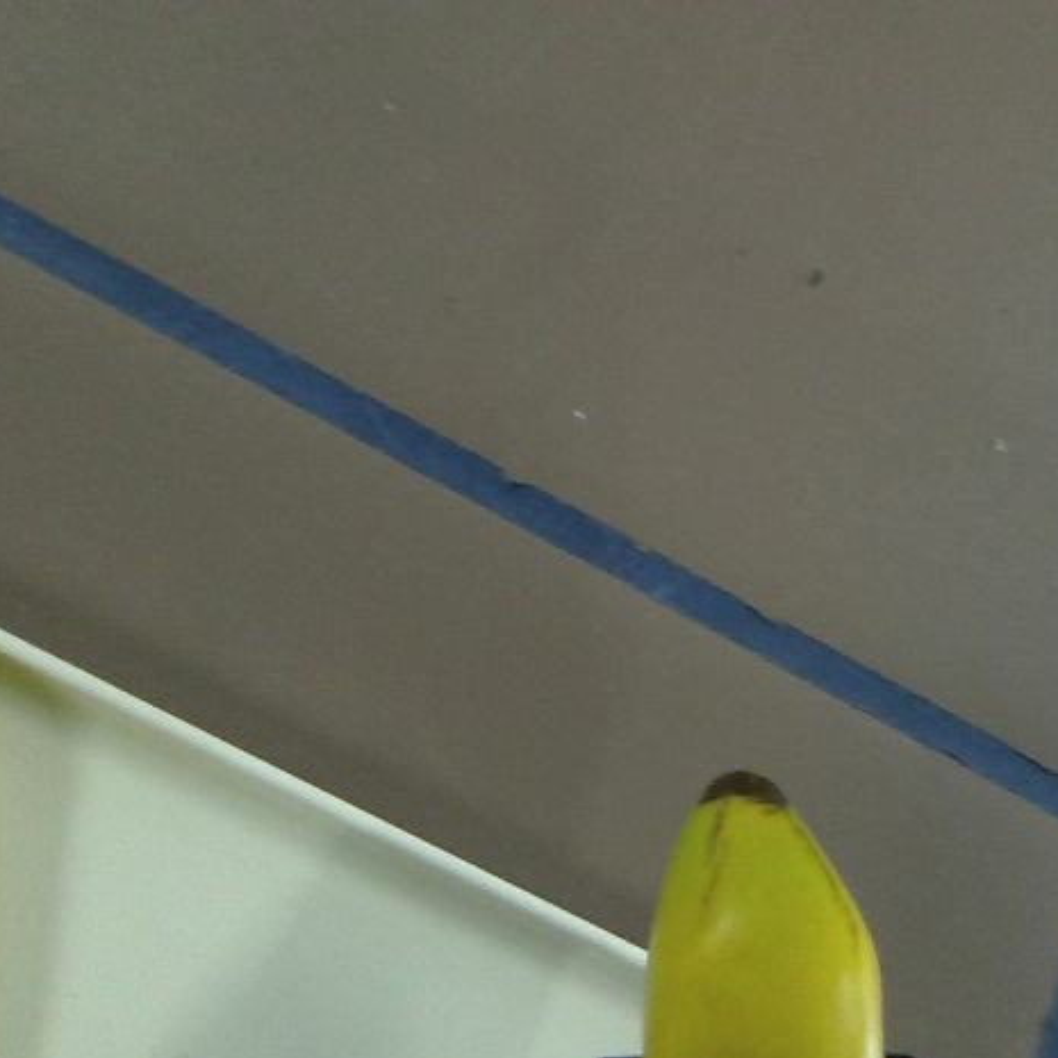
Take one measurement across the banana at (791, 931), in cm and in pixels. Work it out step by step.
Real size: about 3.0 cm
Edge pixels: (654, 931), (868, 931)
Apparent size = 868 - 654 = 214 px
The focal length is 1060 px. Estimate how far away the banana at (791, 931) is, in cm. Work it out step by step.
Distance from the camera = focal length * real size / apparent size = 1060 * 3.0 / 214 = 14.9 cm
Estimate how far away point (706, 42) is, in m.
0.266
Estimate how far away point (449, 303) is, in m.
0.242
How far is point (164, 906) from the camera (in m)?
0.205
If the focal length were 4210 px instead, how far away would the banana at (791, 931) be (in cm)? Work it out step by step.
Distance from the camera = focal length * real size / apparent size = 4210 * 3.0 / 214 = 59.0 cm
